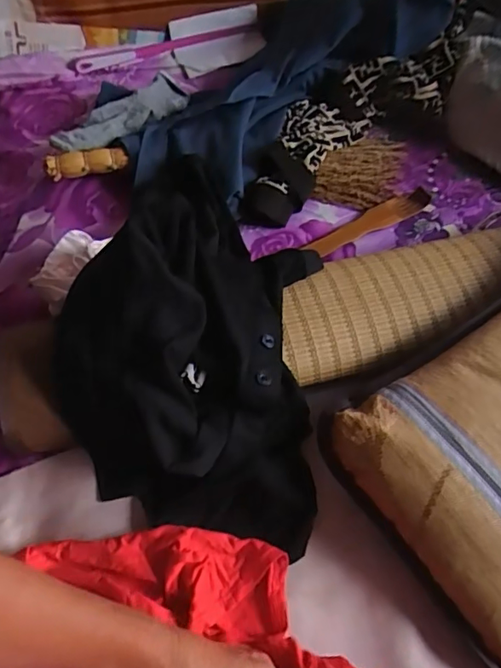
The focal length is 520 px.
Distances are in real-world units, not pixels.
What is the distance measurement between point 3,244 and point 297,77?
475 mm

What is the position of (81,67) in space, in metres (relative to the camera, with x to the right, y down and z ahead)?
(-0.277, -0.436, 0.843)

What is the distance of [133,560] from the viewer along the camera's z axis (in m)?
0.418

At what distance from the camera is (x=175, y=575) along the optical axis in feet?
1.337

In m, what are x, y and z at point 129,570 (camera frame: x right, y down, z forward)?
(-0.098, 0.190, 0.415)

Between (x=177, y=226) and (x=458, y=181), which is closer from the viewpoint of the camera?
(x=177, y=226)

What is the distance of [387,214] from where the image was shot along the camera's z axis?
680 millimetres

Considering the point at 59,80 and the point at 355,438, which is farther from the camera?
the point at 59,80

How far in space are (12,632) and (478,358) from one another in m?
0.397

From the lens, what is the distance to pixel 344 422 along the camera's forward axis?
42.4 centimetres

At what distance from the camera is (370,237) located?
2.173ft

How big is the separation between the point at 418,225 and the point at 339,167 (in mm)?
136

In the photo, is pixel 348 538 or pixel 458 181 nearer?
pixel 348 538

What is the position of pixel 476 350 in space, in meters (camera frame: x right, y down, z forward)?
(0.201, 0.015, 0.457)

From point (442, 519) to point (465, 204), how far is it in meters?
0.463

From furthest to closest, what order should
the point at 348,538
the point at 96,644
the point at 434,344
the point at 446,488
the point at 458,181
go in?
the point at 458,181 > the point at 434,344 > the point at 348,538 > the point at 446,488 > the point at 96,644

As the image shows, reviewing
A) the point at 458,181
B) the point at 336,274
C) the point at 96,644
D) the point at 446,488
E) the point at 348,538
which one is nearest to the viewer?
the point at 96,644

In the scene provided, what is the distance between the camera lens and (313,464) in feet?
1.527

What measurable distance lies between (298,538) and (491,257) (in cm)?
36.0

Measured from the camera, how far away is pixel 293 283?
0.531 metres

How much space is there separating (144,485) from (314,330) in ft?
0.702

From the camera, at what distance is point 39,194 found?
0.705m

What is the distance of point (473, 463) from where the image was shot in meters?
0.407
